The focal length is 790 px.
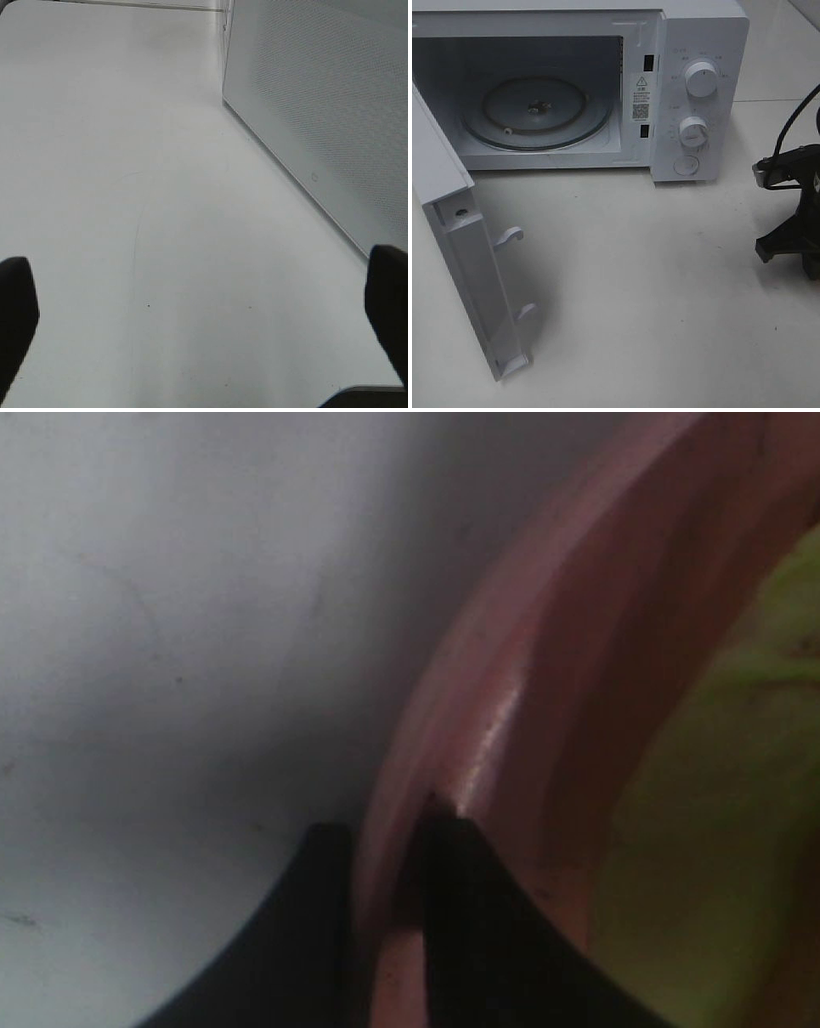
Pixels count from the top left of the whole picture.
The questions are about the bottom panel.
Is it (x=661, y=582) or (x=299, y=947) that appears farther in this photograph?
(x=661, y=582)

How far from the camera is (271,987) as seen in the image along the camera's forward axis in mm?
75

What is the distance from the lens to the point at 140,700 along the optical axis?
11.2 centimetres

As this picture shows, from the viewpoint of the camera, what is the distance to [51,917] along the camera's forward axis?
12.1 centimetres

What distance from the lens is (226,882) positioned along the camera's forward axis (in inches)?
4.92

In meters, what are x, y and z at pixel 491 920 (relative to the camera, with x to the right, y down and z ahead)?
(0.009, 0.022, 0.089)

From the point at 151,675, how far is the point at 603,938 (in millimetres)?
76

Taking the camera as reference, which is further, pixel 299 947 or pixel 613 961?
pixel 613 961

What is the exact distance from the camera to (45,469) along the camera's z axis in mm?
99

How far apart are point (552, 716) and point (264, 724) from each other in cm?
4.2

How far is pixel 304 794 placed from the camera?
122 millimetres

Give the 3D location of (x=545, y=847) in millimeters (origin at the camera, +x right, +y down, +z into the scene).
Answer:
(20, 19, 120)

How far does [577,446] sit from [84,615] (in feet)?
0.237

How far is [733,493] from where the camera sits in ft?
0.347

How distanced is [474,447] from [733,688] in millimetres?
48

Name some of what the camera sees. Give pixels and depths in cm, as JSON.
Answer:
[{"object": "pink plate", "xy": [511, 674], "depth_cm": 11.0}]

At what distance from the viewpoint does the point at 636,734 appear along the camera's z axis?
0.113 m
